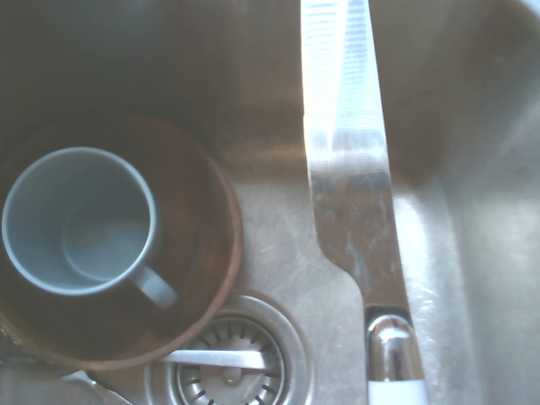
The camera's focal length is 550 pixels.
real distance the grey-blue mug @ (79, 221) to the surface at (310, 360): 7.6 in.
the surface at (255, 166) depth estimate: 17.2 in.
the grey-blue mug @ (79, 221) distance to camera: 15.1 in.
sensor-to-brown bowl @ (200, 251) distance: 15.7 in.
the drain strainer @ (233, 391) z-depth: 15.7 in.
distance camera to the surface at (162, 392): 15.4 in.
